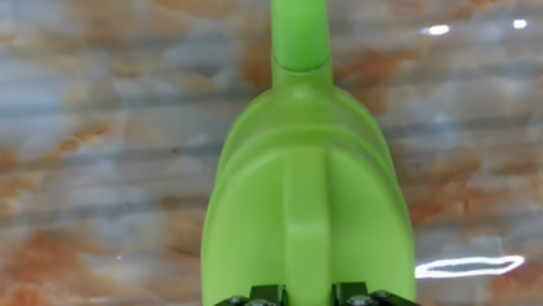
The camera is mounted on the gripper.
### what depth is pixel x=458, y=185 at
44.2 cm

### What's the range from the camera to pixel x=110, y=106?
41.9 cm

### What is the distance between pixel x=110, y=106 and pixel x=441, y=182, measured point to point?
25.1 cm

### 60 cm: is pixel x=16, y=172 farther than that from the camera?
no

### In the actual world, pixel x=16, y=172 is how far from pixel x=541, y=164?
39.0 cm

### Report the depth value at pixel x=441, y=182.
44.2 cm

